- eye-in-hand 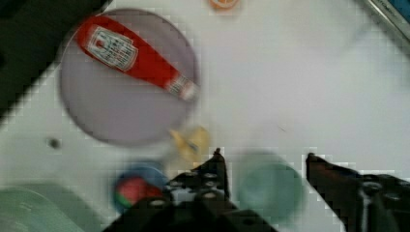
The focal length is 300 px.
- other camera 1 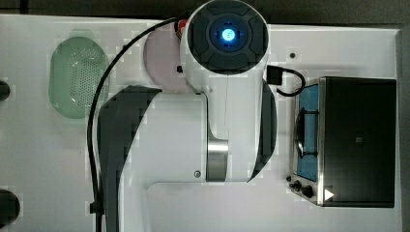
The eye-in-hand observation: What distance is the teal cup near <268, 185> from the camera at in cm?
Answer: 51.5 cm
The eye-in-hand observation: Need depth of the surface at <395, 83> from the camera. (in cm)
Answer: 52.5 cm
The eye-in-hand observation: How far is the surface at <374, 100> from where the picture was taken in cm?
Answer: 52.4 cm
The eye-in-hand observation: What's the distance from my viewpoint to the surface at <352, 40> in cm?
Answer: 52.9 cm
